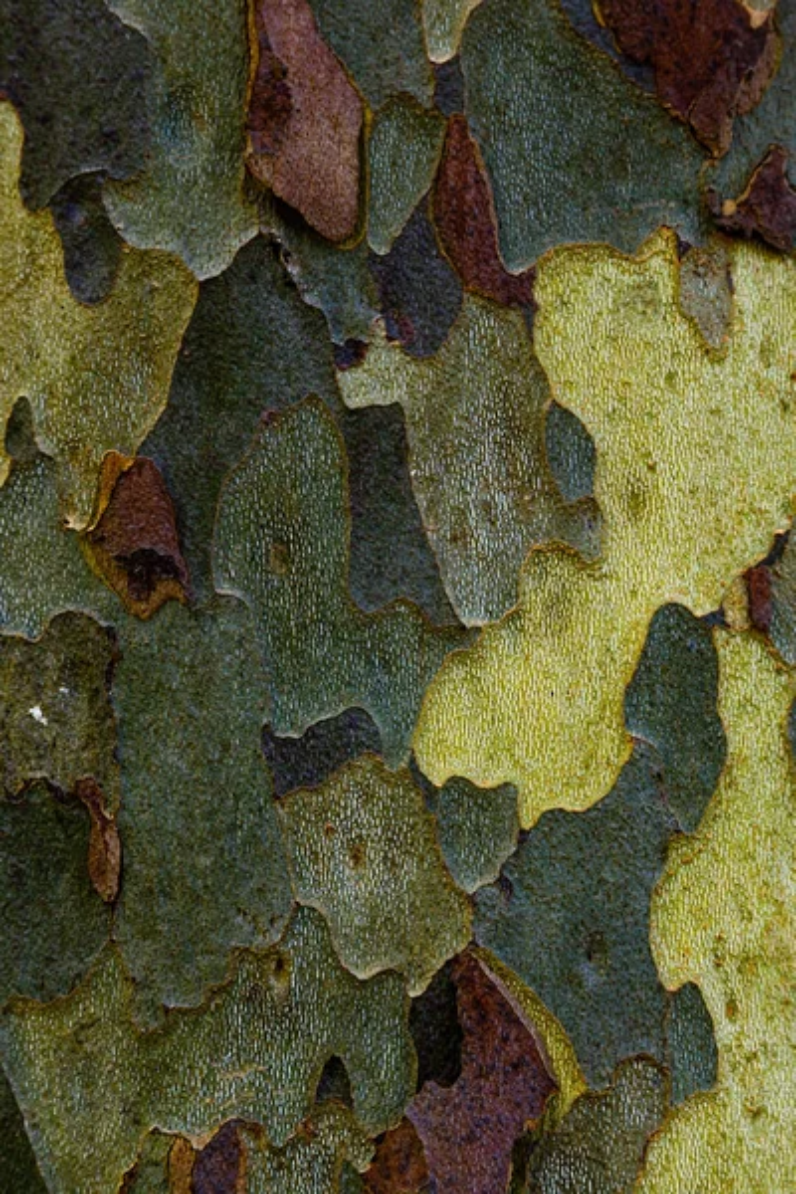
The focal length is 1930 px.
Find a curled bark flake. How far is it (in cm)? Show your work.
Pixel: (472, 221)
Opposite edges: (450, 118), (498, 301)
Size in the image = √((498 − 450)² + (301 − 118)²) = 189 px
Physical size ≈ 4.2 cm
Distance = focal length × physical size ÷ size in the image = 1930 × 4.2 ÷ 189 = 42.9 cm
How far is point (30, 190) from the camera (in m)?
0.404
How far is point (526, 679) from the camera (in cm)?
43.3
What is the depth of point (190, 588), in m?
0.412
